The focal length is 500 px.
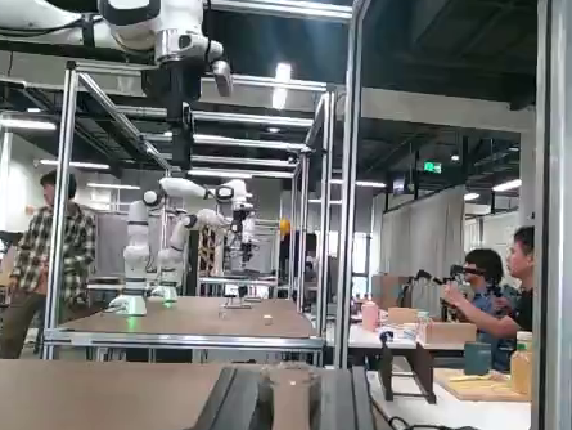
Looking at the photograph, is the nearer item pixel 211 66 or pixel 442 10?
pixel 211 66

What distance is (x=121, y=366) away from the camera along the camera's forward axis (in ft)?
4.975

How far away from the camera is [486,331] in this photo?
2.361m

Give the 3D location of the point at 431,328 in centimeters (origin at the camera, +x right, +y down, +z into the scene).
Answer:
(71.6, 56.1, 237.4)

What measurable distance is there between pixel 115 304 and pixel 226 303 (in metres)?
1.226

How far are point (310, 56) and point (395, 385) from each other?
4130mm

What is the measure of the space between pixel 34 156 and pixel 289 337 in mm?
5815

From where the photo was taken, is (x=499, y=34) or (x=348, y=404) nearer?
(x=348, y=404)

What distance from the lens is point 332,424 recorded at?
0.111 metres

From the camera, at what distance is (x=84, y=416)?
1.016 m

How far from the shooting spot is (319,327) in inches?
93.90

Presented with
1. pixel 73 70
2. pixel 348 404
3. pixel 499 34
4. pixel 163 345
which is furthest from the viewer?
pixel 499 34

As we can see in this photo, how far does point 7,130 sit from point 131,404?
646.4cm

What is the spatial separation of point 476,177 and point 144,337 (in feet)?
18.544

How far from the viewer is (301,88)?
2.514 m

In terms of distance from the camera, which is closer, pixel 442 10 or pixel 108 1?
pixel 108 1

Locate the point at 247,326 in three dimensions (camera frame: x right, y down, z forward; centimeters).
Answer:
(-20.4, 60.2, 267.8)

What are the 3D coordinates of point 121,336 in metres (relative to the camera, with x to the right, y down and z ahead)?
(-0.730, 0.546, 2.253)

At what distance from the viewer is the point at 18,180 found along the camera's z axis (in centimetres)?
658.7

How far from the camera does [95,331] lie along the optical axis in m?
2.314

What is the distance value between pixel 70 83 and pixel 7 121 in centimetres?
484.5

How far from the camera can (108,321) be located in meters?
2.644

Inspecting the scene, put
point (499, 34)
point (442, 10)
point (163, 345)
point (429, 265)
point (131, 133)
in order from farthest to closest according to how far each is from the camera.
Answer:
point (429, 265)
point (499, 34)
point (442, 10)
point (131, 133)
point (163, 345)
